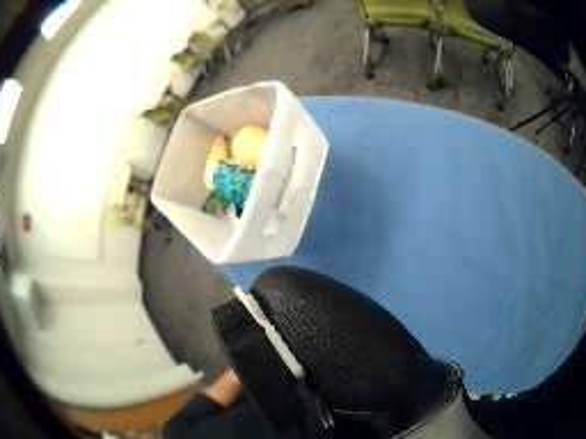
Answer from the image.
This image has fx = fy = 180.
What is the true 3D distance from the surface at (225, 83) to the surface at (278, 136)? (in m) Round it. That's roughly 2.5 metres.
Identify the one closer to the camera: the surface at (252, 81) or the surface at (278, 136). Pretty sure it's the surface at (278, 136).
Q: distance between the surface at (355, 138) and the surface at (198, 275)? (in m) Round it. 1.9 metres or so.
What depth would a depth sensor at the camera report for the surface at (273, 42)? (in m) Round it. The depth is 1.5 metres.
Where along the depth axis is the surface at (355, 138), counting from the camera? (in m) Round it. Maybe 0.3 metres.
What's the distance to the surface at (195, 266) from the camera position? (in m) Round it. Roughly 1.7 metres from the viewpoint.
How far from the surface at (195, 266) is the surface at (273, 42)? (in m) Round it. Best guess: 2.8 metres.
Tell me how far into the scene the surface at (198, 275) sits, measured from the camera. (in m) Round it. It's roughly 1.6 metres from the lens.
